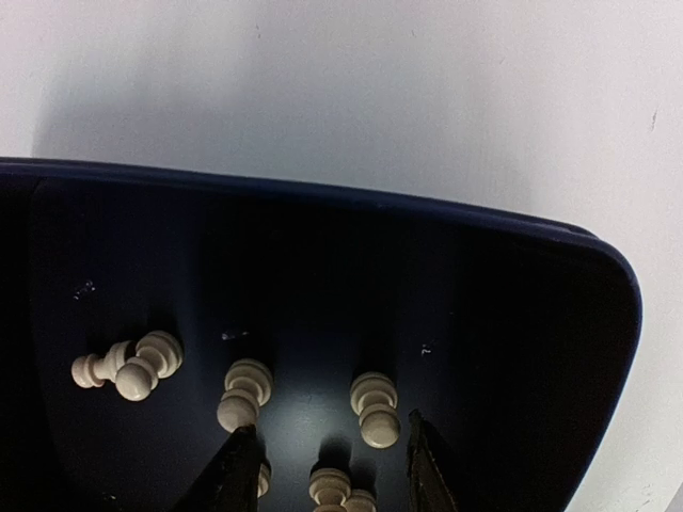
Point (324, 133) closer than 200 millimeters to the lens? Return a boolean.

true

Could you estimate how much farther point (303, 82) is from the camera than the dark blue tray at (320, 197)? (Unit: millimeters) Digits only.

51

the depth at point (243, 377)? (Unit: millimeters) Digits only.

109

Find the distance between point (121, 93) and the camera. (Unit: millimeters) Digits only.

104

